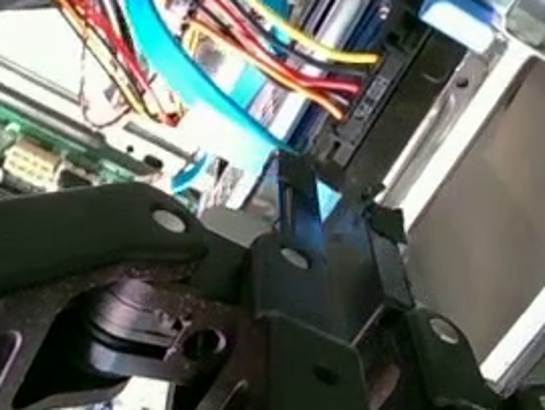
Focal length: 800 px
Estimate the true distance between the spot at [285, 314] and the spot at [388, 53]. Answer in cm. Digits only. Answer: 10.9
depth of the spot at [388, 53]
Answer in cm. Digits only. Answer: 19.6
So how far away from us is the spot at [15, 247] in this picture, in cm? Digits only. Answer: 9.0
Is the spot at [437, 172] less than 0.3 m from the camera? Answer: Yep
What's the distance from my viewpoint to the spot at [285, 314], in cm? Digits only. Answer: 10.4
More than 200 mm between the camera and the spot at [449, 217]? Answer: Yep
